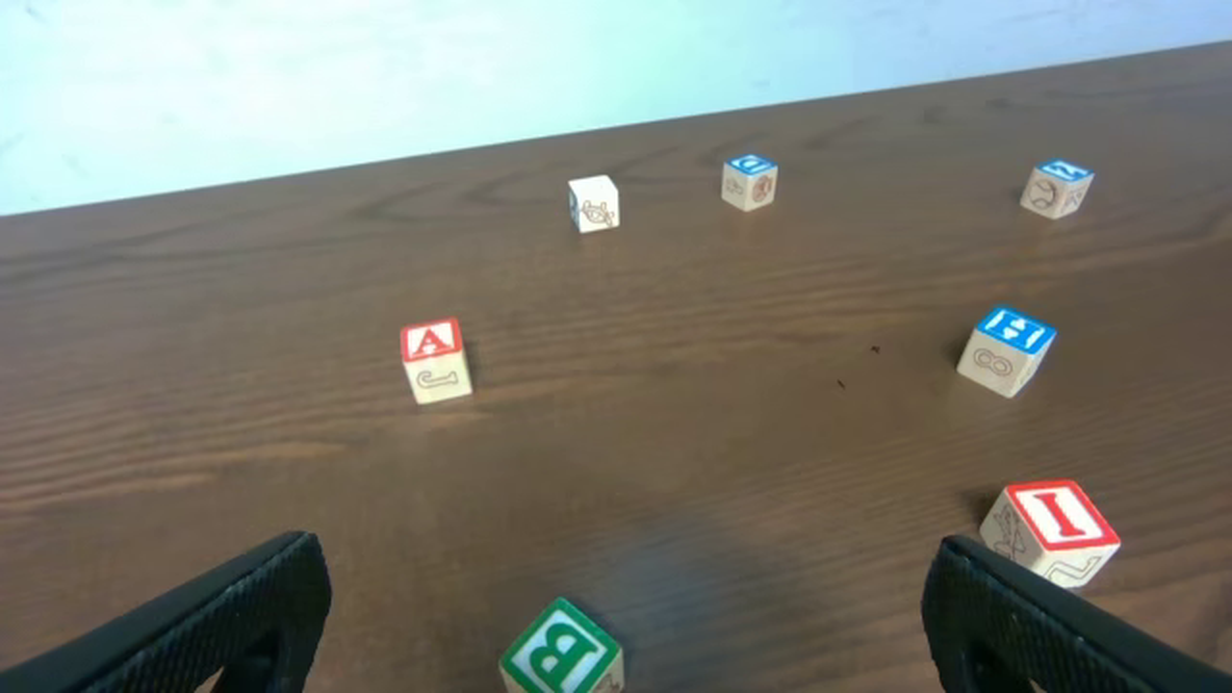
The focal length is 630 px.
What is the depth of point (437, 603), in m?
0.24
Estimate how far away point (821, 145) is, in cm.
56.5
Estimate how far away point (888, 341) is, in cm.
35.7
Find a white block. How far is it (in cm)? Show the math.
Pixel: (1059, 181)
Endpoints: (1046, 216), (1067, 162)
Apparent size = sqrt((1067 - 1046)^2 + (216 - 162)^2) = 58 px
Physical size ≈ 3.9 cm
Depth = focal length * physical size / apparent size = 630 * 3.9 / 58 = 42.4 cm
